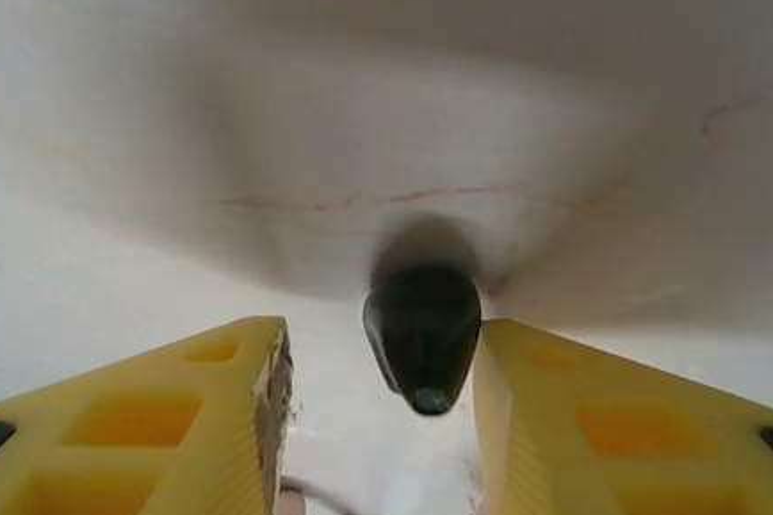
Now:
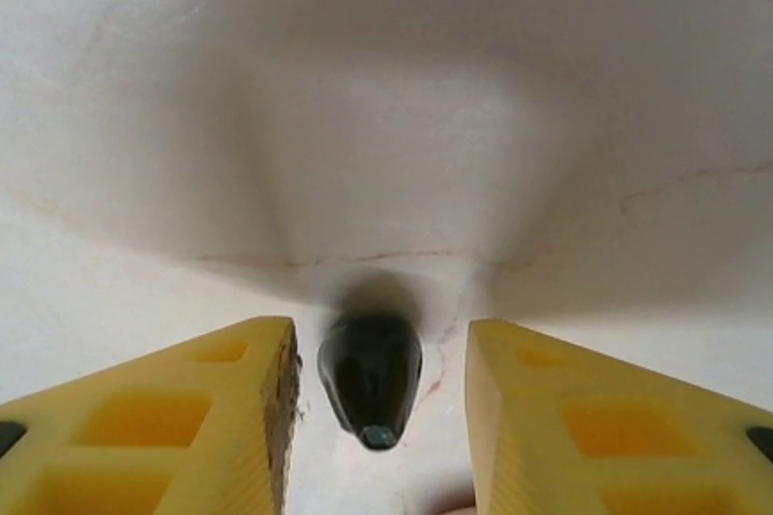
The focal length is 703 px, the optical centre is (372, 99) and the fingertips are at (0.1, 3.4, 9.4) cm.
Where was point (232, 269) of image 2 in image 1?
[257, 213]
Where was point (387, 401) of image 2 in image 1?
[441, 362]
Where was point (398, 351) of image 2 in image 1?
[452, 306]
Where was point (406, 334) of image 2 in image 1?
[454, 286]
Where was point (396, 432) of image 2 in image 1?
[450, 395]
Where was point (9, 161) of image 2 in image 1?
[3, 98]
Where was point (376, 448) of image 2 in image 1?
[428, 413]
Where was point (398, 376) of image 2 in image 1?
[452, 334]
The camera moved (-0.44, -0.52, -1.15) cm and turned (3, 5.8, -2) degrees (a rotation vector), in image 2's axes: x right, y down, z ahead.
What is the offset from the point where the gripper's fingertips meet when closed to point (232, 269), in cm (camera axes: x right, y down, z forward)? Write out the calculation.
In image 1: (257, 213)
Lens distortion: small
With the camera's turn undone = (257, 213) rotated by (-3, -5.8, 2) degrees = (176, 249)
Parallax in x = 176 − 232 = -56 px
Pixels from centre = 176 − 372 = -196 px
Depth = (focal length × move right − pixels from centre × move ahead) ÷ parallax = (703 × (-0.44) − (-196) × (-1.15)) ÷ (-56) = (-309.32 − 225.4) ÷ (-56) = -534.72 ÷ (-56) = 9.5 cm
Right of the camera = (x − centre x) × depth ÷ focal length = (232 − 372) × 9.5 ÷ 703 = -1.9 cm
Down from the camera = (y − centre y) × depth ÷ focal length = (269 − 99) × 9.5 ÷ 703 = 2.3 cm
Offset = (right, down, depth) − fingertips = (-1.9, 2.3, 9.5) − (0.1, 3.4, 9.4) = (-2.0, -1.1, 0.1) cm
Between the fingers? maybe
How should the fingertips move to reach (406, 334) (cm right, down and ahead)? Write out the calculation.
In image 1: (454, 286)
Lens distortion: small
With the camera's turn undone = (454, 286) rotated by (-3, -5.8, 2) degrees = (376, 326)
Parallax in x = 376 − 406 = -30 px
Pixels from centre = 376 − 372 = 4 px
Depth = (focal length × move right − pixels from centre × move ahead) ÷ parallax = (703 × (-0.44) − 4 × (-1.15)) ÷ (-30) = (-309.32 − (-4.6)) ÷ (-30) = -304.72 ÷ (-30) = 10.2 cm
Right of the camera = (x − centre x) × depth ÷ focal length = (406 − 372) × 10.2 ÷ 703 = 0.5 cm
Down from the camera = (y − centre y) × depth ÷ focal length = (334 − 99) × 10.2 ÷ 703 = 3.4 cm
Offset = (right, down, depth) − fingertips = (0.5, 3.4, 10.2) − (0.1, 3.4, 9.4) = (0.4, 0.0, 0.8) cm
Between the fingers? maybe
